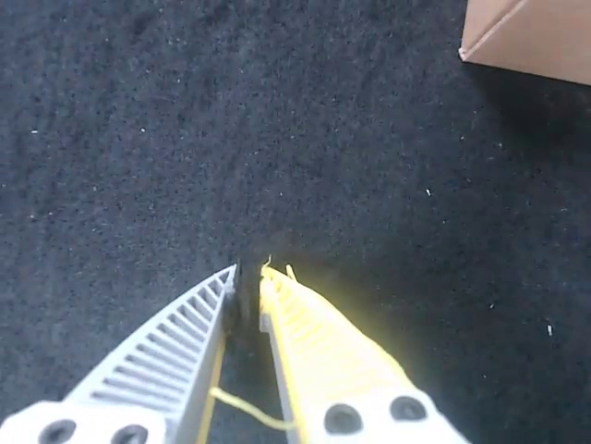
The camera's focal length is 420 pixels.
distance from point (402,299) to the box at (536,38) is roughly 10.0 cm
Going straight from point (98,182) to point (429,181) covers 12.4 cm.
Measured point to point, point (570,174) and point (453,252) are 5.3 cm apart.
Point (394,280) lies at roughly 15.4 cm from the camera.
